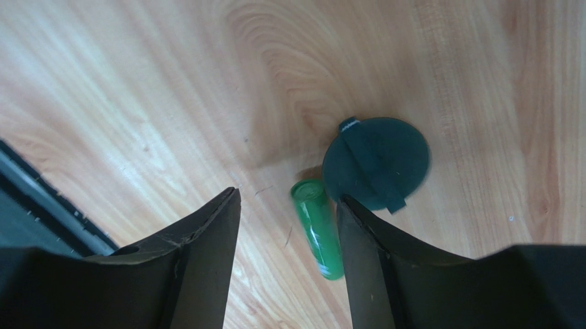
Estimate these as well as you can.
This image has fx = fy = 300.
Question: If the dark green round compact were moved across to the opposite side of the gripper, which way would it go in the image, left or right?
Answer: left

Question: In the camera image, with column numbers increasing leftward, does the dark green round compact have a smaller or larger column number than the gripper?
Answer: smaller

